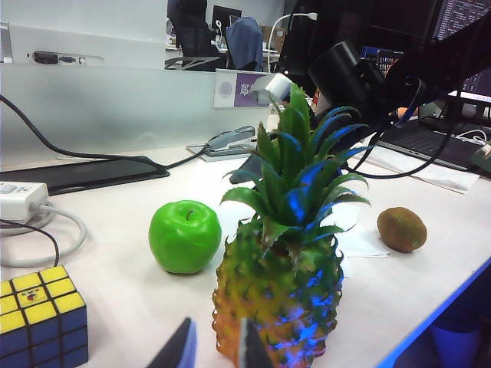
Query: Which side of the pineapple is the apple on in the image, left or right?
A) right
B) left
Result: B
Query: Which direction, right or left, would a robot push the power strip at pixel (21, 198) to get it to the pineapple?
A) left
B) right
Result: B
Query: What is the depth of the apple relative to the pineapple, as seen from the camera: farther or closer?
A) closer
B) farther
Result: B
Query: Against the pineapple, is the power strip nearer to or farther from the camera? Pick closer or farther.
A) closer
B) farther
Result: B
